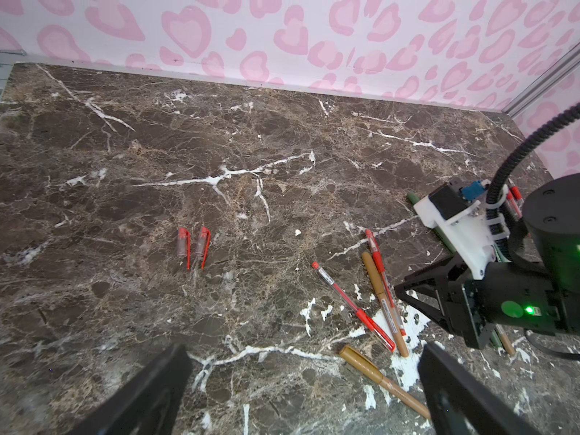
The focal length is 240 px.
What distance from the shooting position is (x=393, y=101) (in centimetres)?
56.8

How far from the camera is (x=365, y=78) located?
0.55 m

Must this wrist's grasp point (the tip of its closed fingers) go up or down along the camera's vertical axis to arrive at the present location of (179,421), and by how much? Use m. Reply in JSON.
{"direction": "down", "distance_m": 0.135}

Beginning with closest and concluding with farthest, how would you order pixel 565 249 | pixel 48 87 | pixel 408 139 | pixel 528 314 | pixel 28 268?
pixel 565 249 < pixel 528 314 < pixel 28 268 < pixel 48 87 < pixel 408 139

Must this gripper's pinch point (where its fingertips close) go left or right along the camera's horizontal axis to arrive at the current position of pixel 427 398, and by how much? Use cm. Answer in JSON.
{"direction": "right", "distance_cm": 4.7}

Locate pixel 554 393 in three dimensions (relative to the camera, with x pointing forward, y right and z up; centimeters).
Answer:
(35.2, 40.4, -25.0)

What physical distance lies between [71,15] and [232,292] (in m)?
0.44

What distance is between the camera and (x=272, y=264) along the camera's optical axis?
1.090 ft

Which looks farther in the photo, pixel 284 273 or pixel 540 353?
pixel 540 353

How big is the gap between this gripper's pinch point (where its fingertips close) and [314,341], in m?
0.23

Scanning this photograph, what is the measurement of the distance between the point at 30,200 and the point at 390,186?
0.51 meters

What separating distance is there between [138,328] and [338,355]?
230 millimetres

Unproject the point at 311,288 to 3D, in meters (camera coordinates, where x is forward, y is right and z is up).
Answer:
(0.331, 0.030, -0.090)

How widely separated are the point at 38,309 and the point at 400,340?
0.41 metres

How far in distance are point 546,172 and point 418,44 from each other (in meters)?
0.48

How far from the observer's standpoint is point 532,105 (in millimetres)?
678

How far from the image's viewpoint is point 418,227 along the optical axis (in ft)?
1.39

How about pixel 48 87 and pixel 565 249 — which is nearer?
pixel 565 249

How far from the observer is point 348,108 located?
514 mm

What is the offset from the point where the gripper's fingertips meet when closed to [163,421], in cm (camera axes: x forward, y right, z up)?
(-1.2, -4.5, -1.2)

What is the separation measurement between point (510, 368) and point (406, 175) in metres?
0.33

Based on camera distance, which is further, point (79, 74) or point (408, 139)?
point (408, 139)

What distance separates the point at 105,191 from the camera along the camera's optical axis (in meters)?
0.32

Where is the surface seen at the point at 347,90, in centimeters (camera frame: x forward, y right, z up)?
(55.9, 13.5, 27.5)

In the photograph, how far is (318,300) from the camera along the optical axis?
1.071 ft

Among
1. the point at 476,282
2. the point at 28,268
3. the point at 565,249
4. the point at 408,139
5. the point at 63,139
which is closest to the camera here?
the point at 565,249

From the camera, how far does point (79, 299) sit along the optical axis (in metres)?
0.27
